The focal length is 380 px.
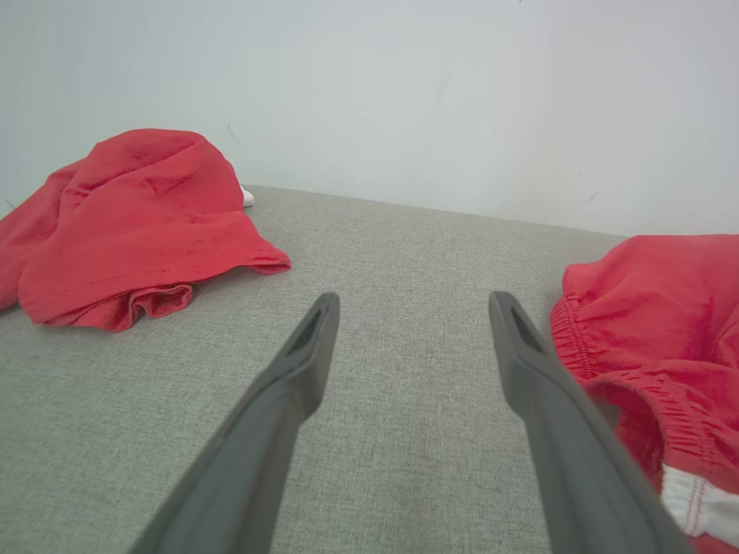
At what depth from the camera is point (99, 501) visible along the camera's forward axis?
0.173m

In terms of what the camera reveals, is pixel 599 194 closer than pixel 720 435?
No

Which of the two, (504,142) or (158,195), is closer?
(158,195)

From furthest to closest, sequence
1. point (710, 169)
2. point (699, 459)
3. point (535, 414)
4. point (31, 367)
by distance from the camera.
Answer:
point (710, 169) → point (31, 367) → point (699, 459) → point (535, 414)

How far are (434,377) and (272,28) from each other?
56.5 centimetres

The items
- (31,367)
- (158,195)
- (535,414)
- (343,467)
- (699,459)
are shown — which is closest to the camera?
(535,414)

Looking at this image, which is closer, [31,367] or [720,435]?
[720,435]

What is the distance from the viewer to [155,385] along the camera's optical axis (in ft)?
0.730

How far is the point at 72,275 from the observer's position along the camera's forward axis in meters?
0.251

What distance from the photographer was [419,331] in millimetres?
257

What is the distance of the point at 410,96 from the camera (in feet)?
1.874

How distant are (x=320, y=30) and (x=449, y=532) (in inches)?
24.39

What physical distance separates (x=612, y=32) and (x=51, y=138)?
916 millimetres

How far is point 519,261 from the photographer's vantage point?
13.52 inches

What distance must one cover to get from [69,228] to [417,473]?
0.913ft

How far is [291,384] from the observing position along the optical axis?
0.081 m

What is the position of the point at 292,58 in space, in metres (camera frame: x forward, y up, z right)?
(0.575, 0.322, -0.112)

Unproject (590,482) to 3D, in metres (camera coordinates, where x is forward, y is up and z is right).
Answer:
(0.055, -0.033, 0.036)

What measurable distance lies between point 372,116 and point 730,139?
55.8 centimetres

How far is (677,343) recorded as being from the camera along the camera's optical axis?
0.686 ft

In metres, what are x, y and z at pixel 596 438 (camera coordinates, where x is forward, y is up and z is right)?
(0.060, -0.028, 0.040)

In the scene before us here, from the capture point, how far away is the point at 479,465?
18.2 cm

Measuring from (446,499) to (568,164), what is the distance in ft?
1.876
